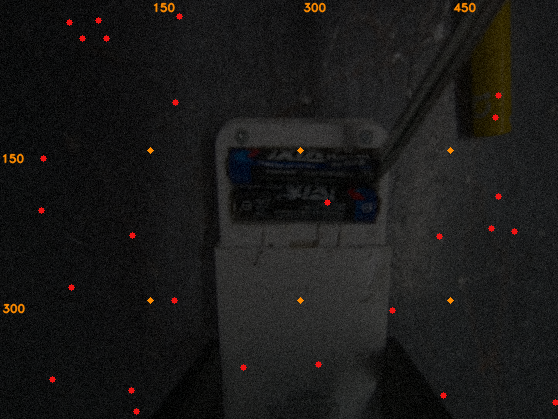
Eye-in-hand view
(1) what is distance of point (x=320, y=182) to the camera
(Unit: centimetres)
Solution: Depth: 7.7 cm.
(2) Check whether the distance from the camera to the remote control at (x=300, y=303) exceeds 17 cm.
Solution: no
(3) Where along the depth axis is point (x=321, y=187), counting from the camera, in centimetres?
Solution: Depth: 7.7 cm.
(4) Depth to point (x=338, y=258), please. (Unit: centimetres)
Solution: Point (x=338, y=258) sits about 7.8 cm away.
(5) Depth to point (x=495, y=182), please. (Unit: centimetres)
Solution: About 8.9 cm from the camera.
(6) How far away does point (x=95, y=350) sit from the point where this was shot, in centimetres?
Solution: The depth is 10.6 cm.
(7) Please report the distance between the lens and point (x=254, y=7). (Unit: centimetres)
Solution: I'd say 8.3 cm.
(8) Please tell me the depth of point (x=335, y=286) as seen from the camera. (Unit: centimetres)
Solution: It's roughly 7.9 cm from the lens.
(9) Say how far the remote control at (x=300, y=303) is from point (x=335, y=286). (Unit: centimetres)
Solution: Around 1.2 cm, point to point.
